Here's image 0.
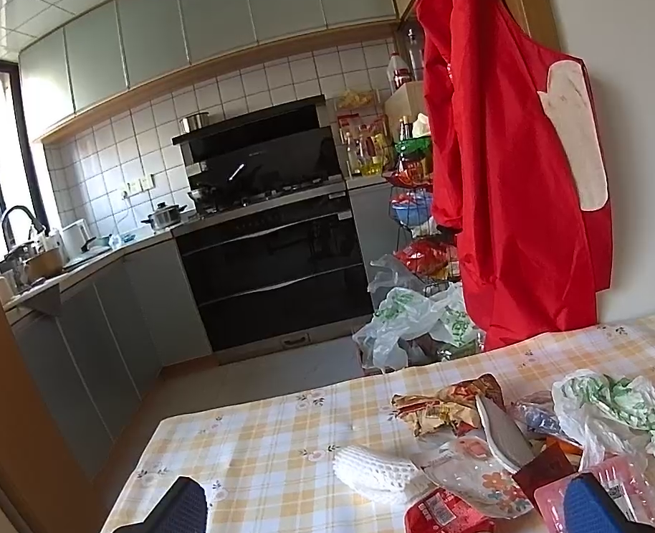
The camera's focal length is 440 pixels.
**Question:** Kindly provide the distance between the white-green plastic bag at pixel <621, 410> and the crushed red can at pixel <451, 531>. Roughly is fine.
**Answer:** Approximately 26 centimetres.

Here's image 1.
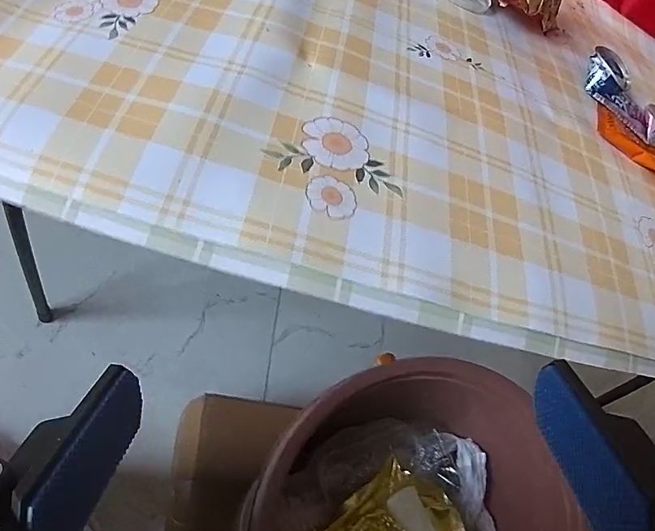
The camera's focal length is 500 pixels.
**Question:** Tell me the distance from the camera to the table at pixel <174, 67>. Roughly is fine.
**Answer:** It's about 26 centimetres away.

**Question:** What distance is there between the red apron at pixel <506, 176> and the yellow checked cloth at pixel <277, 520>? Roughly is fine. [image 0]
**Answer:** Somewhere around 68 centimetres.

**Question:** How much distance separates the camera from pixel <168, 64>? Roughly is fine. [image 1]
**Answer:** 26 centimetres, roughly.

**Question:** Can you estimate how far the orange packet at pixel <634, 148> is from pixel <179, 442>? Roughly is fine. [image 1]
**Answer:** Around 57 centimetres, point to point.

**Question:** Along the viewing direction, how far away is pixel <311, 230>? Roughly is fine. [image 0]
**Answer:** Depth: 219 centimetres.

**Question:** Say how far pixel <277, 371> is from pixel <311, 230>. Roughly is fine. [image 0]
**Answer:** I'd say 72 centimetres.

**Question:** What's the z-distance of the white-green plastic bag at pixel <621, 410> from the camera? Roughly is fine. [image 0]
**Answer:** Maybe 43 centimetres.

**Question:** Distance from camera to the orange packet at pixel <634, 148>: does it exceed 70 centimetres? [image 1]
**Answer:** No.

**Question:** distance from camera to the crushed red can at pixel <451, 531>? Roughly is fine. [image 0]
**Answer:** Looks like 40 centimetres.

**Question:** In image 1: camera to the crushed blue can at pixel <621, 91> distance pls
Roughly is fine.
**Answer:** Somewhere near 42 centimetres.

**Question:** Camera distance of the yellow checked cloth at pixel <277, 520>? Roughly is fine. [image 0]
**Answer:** Maybe 52 centimetres.

